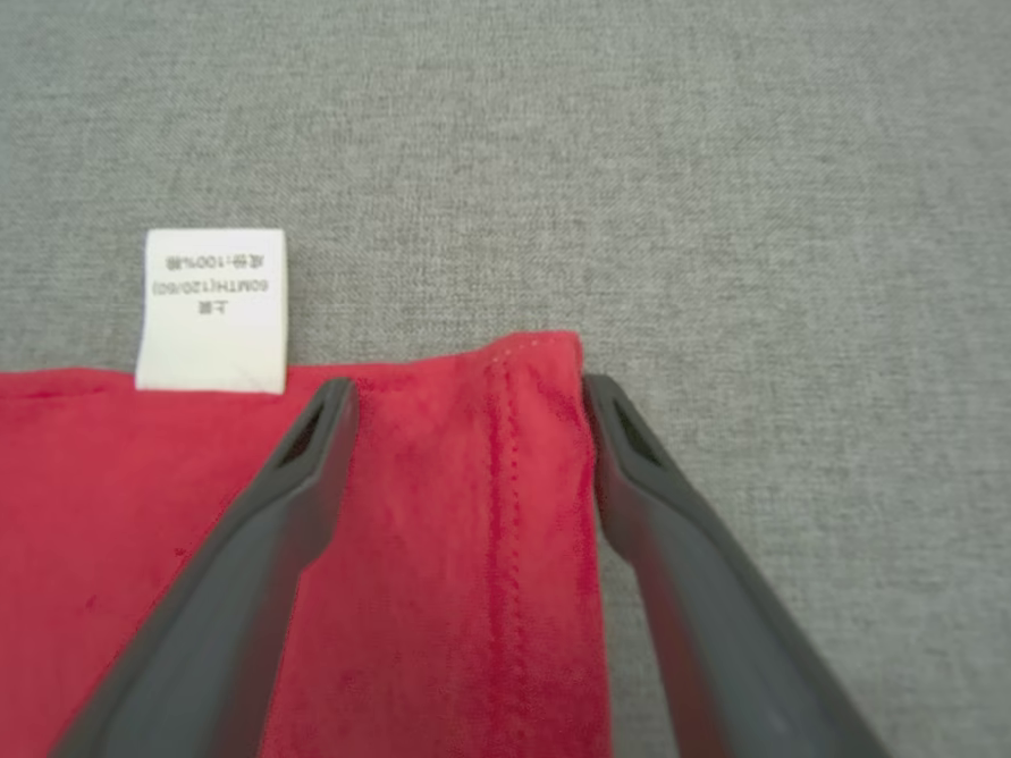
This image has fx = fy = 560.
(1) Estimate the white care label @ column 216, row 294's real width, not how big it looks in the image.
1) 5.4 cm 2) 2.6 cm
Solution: 2
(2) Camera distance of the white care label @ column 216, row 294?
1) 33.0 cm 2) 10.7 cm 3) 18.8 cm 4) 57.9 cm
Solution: 2
